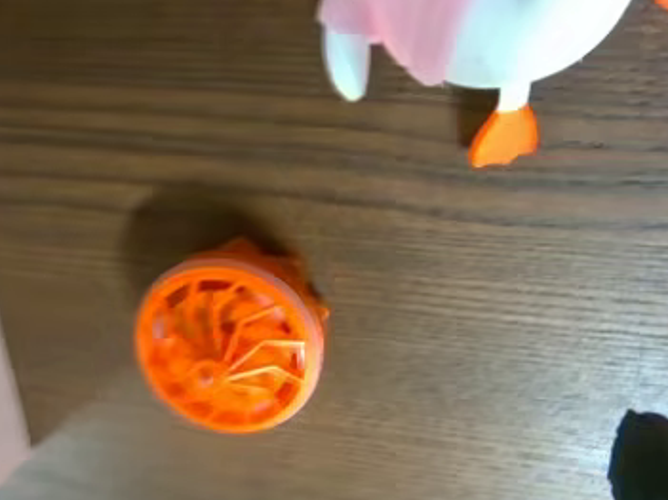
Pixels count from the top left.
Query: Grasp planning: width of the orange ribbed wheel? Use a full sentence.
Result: Side to side, the width of the orange ribbed wheel is about 2.1 inches.
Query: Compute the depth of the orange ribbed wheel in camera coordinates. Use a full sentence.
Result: The image puts the orange ribbed wheel at a depth of 6.4 inches.
